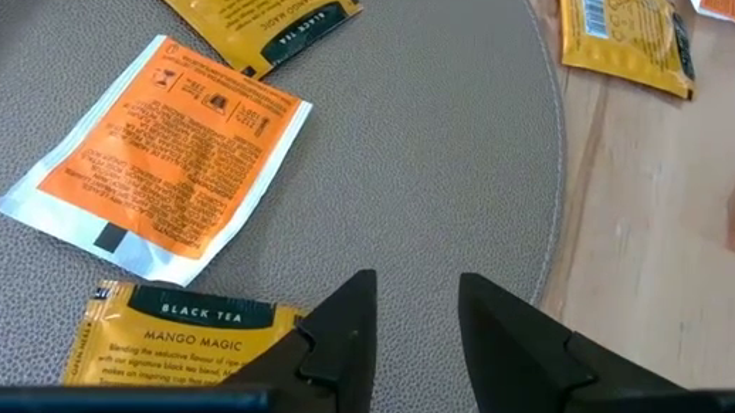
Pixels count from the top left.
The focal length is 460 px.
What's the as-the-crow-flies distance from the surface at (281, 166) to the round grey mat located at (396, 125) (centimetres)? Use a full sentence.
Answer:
Measured point to point, the surface at (281, 166) and the round grey mat located at (396, 125) are 4.8 cm apart.
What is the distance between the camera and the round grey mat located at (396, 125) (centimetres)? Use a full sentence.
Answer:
The distance from the camera to the round grey mat located at (396, 125) is 18.1 cm.
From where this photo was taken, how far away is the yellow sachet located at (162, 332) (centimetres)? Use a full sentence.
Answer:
The camera is separated from the yellow sachet located at (162, 332) by 12.6 cm.
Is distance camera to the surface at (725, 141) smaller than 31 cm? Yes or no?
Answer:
Yes.
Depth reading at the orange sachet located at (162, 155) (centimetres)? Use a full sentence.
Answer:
From the lens, the orange sachet located at (162, 155) is about 14.3 cm away.
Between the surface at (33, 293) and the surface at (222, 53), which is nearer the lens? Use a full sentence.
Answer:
Between the surface at (222, 53) and the surface at (33, 293), the one more in the foreground is the surface at (33, 293).
